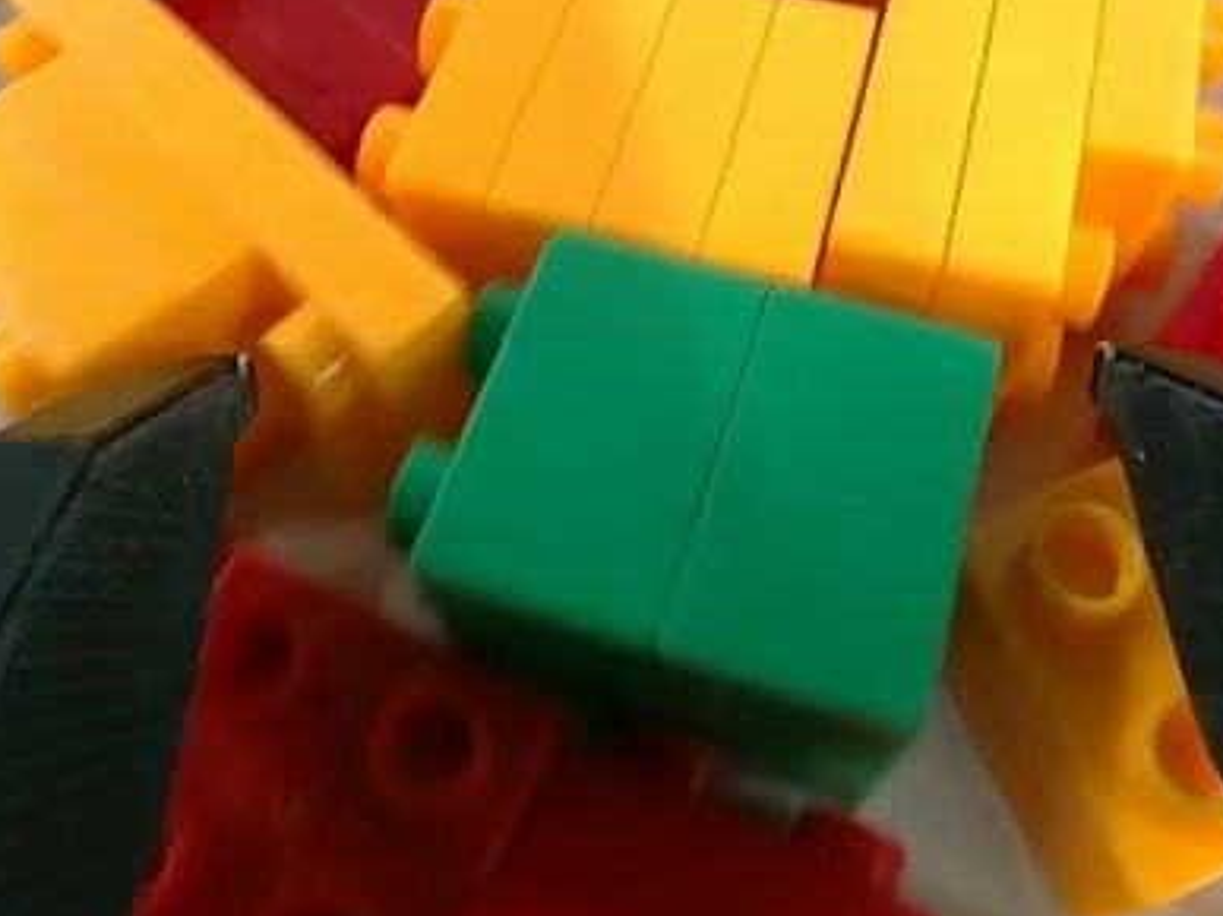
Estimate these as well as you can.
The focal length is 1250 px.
the green block @ (810, 608) max extent (centimeters)	3.2
object width the green block @ (810, 608) (centimeters)	1.8
the yellow brick @ (769, 225) → the green block @ (810, 608) length (centimeters)	3.4
